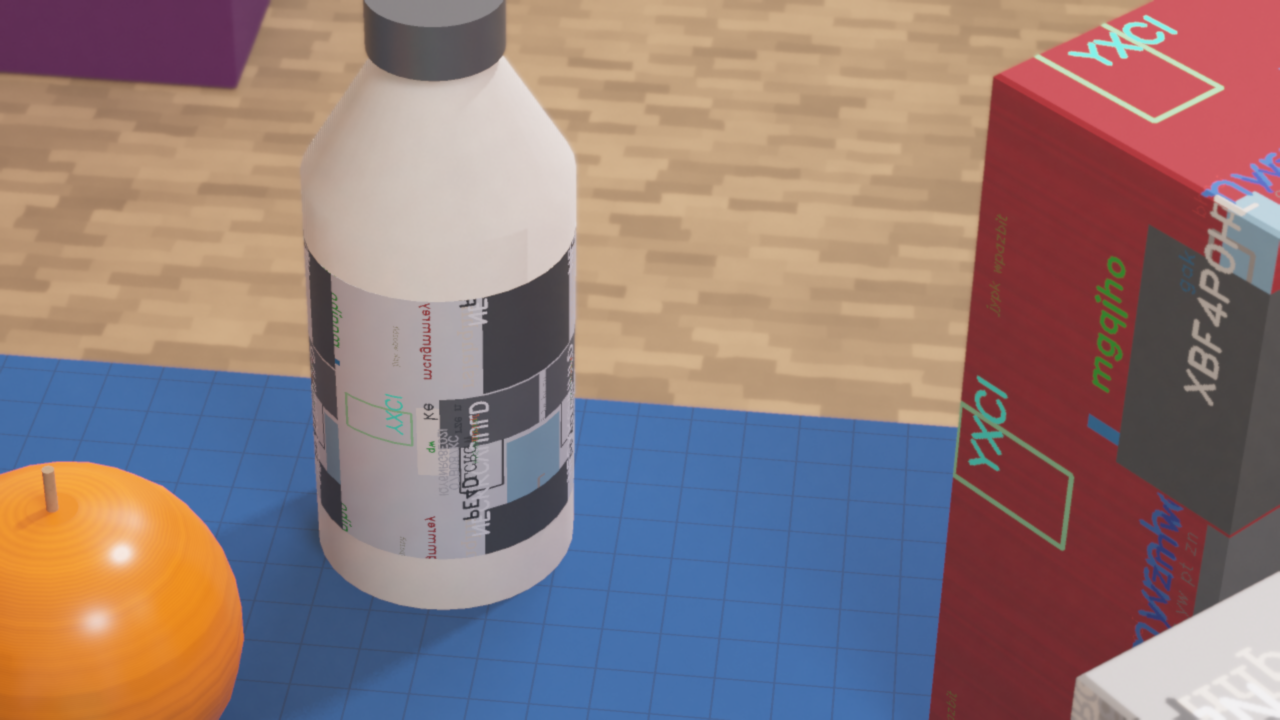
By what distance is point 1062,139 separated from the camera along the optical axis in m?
0.57

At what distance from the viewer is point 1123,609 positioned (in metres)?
0.61

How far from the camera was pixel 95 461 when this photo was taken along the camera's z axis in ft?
2.50

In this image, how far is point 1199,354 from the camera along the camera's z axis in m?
0.56

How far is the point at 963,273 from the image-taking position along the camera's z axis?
6.521 feet

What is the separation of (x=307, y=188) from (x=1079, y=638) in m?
0.19

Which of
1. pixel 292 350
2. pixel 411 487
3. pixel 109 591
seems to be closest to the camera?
pixel 109 591

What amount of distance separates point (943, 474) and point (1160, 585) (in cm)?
17.0

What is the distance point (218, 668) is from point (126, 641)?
0.082 ft

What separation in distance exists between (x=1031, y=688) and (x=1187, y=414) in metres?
0.09

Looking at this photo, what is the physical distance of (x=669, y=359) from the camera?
1.91m

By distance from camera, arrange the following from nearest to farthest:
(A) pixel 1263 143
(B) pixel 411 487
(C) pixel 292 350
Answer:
(A) pixel 1263 143 → (B) pixel 411 487 → (C) pixel 292 350

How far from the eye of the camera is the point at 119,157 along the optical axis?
207.6cm

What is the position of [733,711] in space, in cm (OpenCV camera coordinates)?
(2.1, 7.7, 69.6)

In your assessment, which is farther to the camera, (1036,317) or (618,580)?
(618,580)

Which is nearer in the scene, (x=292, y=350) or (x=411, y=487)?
(x=411, y=487)

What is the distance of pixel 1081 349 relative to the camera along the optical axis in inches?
23.20

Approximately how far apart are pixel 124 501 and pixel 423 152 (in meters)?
0.10

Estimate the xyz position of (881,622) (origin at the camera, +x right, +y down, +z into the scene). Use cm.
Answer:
(5.5, 6.0, 72.1)

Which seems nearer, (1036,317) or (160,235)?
(1036,317)

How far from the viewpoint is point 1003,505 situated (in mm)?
626

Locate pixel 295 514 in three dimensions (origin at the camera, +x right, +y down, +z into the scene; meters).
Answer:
(-0.081, 0.037, 0.748)

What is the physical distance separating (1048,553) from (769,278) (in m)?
1.36
